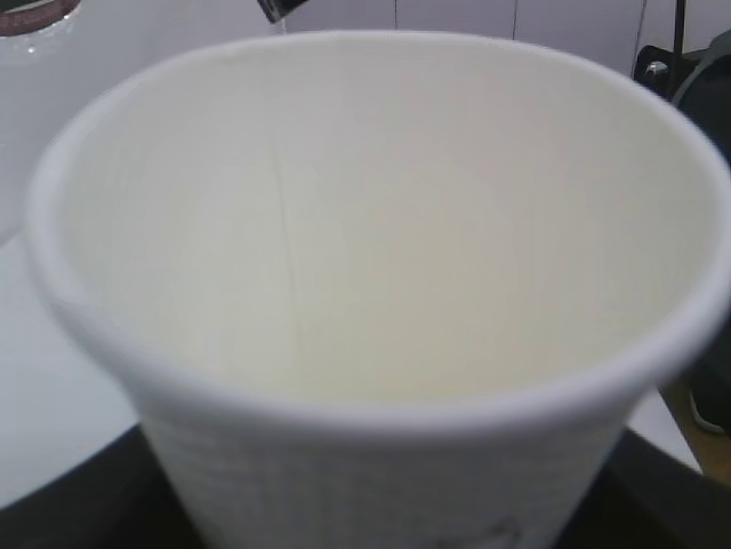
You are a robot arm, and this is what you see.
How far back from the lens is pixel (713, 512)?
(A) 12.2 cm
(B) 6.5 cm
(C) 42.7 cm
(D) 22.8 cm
(B) 6.5 cm

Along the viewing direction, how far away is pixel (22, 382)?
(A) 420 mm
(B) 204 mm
(A) 420 mm

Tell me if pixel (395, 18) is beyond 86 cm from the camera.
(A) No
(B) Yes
(B) Yes

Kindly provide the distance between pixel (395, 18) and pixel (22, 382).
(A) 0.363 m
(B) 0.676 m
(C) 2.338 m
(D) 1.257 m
(D) 1.257 m

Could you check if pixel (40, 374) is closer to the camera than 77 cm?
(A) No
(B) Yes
(B) Yes

